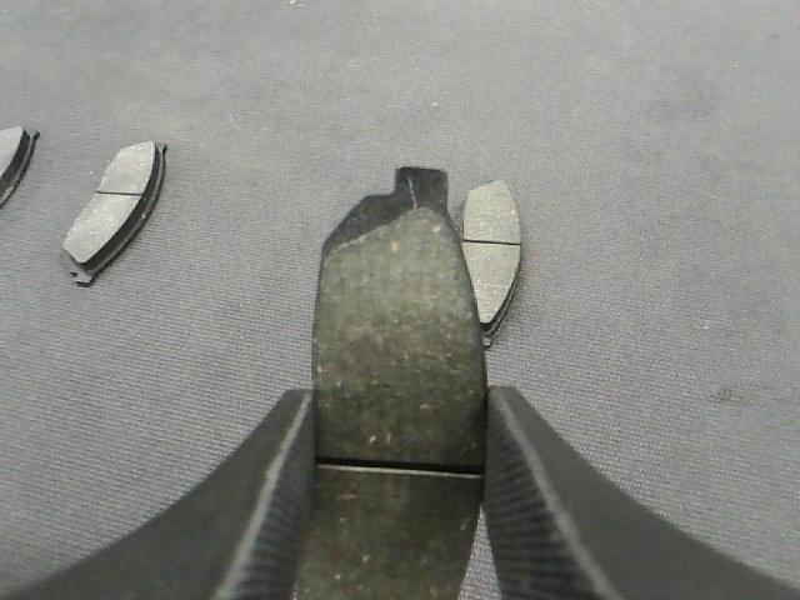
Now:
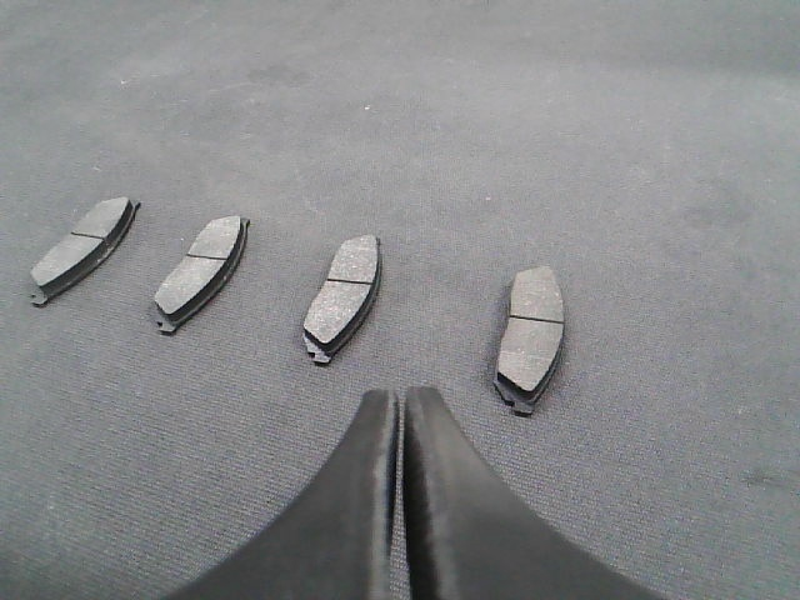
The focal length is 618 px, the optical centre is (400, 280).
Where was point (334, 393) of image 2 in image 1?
[276, 339]
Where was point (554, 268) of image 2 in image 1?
[509, 181]
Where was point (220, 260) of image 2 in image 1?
[135, 196]
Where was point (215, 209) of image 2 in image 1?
[126, 134]
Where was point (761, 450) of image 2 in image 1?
[729, 367]
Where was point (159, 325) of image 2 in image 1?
[73, 276]
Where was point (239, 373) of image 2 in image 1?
[169, 324]
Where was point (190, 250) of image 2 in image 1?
[100, 186]
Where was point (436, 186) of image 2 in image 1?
[376, 93]
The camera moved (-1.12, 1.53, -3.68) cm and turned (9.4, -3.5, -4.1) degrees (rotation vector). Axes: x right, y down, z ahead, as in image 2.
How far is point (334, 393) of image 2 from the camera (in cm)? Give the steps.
Same point in image 1: (276, 339)
Lens distortion: small
With the camera's turn undone = (276, 339) rotated by (-9.4, 3.5, 4.1) degrees = (304, 435)
Shift in y = 435 − 393 = 42 px
Pixels from centre = 435 − 280 = 155 px
Depth = (focal length × move down − pixels from centre × move ahead) ÷ shift = (618 × 1.53 − 155 × (-3.68)) ÷ 42 = (945.54 − (-570.4)) ÷ 42 = 1515.94 ÷ 42 = 36.1 cm
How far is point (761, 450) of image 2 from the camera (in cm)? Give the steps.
Same point in image 1: (729, 367)
Lens distortion: small
With the camera's turn undone = (729, 367) rotated by (-9.4, 3.5, 4.1) degrees = (783, 506)
Shift in y = 506 − 450 = 56 px
Pixels from centre = 506 − 280 = 226 px
Depth = (focal length × move down − pixels from centre × move ahead) ÷ shift = (618 × 1.53 − 226 × (-3.68)) ÷ 56 = (945.54 − (-831.68)) ÷ 56 = 1777.22 ÷ 56 = 31.7 cm
